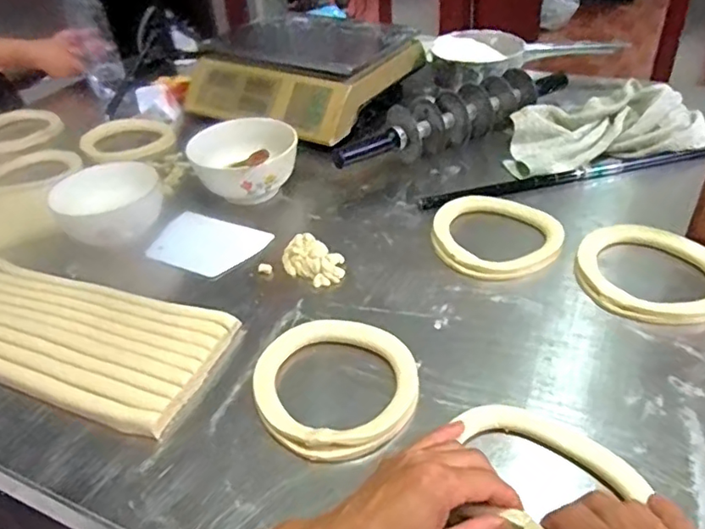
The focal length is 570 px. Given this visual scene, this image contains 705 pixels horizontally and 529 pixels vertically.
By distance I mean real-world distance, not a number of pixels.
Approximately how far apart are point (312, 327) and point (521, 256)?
0.864ft

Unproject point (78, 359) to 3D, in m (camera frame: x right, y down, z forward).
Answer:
(-0.270, 0.093, 0.564)

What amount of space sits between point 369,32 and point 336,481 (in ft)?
2.83

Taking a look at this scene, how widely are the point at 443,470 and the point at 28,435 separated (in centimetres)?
38.7

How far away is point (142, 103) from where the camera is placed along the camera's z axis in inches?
41.57

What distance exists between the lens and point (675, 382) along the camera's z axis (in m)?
0.52

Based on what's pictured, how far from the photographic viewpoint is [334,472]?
18.33 inches

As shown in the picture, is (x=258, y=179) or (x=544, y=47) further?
(x=544, y=47)

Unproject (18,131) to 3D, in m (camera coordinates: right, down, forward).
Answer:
(-0.632, -0.251, 1.080)

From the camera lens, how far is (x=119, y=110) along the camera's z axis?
3.682 feet

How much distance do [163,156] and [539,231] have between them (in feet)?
2.05

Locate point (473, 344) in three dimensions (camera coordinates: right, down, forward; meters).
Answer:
(0.121, 0.080, 0.572)

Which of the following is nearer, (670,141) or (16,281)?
(16,281)

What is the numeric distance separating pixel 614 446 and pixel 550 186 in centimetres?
41.5

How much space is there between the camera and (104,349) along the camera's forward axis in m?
0.57

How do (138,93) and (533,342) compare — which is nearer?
(533,342)

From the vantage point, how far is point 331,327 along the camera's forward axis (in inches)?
22.68

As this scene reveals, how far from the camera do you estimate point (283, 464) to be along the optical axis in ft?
1.56

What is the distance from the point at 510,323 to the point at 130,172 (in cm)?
52.5

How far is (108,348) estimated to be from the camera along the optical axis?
572mm

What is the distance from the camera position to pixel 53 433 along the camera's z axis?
1.690ft

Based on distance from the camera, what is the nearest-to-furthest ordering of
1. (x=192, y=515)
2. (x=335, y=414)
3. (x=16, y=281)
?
(x=192, y=515) < (x=335, y=414) < (x=16, y=281)

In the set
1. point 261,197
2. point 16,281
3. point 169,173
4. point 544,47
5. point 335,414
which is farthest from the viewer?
point 544,47
